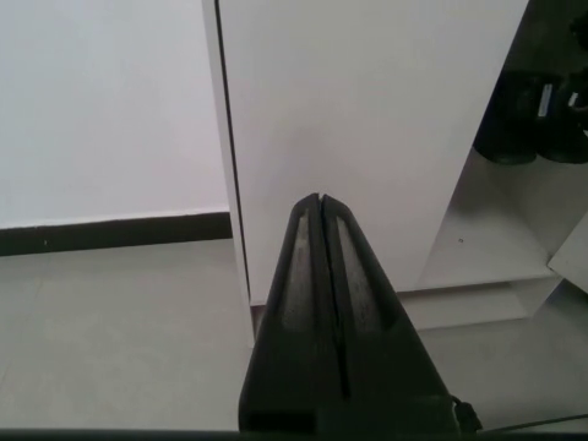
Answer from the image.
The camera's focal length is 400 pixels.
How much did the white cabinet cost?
I can't tell its price from the photo.
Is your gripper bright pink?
No, the gripper is black.
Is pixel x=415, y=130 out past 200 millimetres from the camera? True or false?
true
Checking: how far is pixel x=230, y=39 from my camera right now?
340 millimetres
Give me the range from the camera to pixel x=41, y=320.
751 millimetres
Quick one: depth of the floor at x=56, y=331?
738 millimetres
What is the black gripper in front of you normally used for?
Grasping and holding objects.
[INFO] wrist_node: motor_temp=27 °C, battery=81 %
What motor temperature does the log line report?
27 °C
